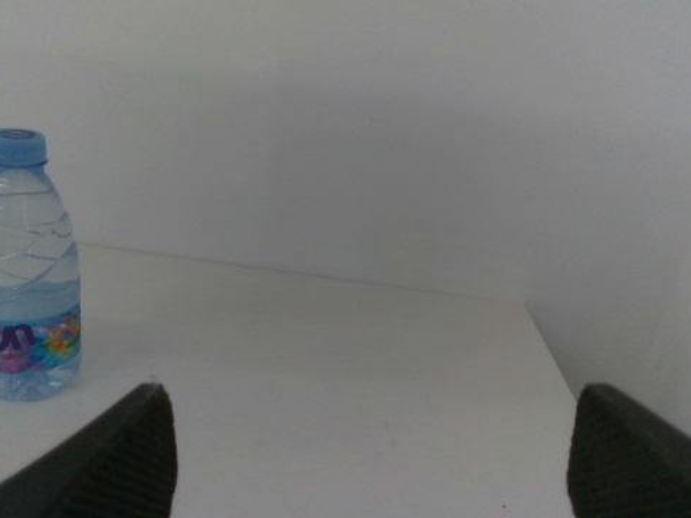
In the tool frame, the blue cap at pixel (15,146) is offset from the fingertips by 0.188 meters left, 0.007 meters up and 0.261 meters forward.
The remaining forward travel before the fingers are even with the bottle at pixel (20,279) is 0.250 meters.
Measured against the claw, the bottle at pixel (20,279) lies left.
